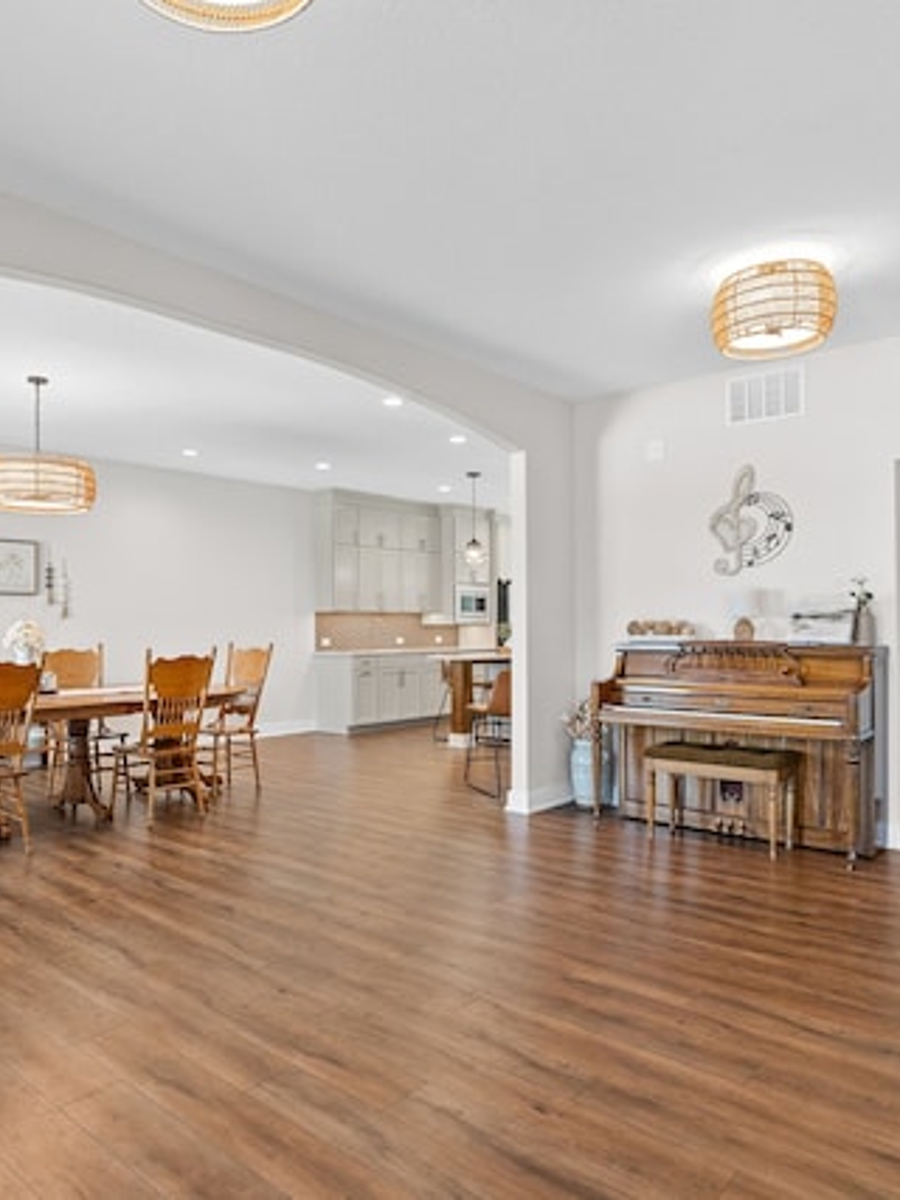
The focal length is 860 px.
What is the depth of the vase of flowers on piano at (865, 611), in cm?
460.2
